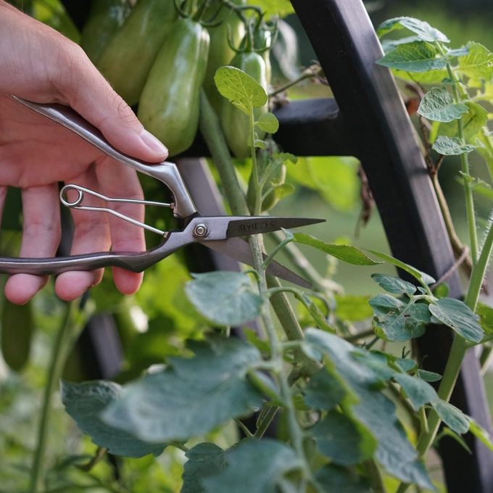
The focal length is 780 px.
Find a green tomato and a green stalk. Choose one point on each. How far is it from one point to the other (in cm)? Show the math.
Green tomato: at (175, 86), depth ≈ 55.6 cm
Green stalk: at (241, 209), depth ≈ 54.9 cm
Difference in the image plane ≈ 10.0 cm
Depth difference = 55.6 - 54.9 = 0.7 cm
Straight-line distance = √(difference in the image plane² + depth difference²) = √(10.0² + 0.7²) = 10.0 cm
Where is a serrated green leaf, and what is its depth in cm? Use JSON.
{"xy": [190, 394], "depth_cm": 35.2}
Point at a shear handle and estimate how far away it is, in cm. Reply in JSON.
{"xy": [108, 149], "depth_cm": 53.1}
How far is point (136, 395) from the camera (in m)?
0.35
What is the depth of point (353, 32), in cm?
50.3
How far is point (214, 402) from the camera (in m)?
0.35
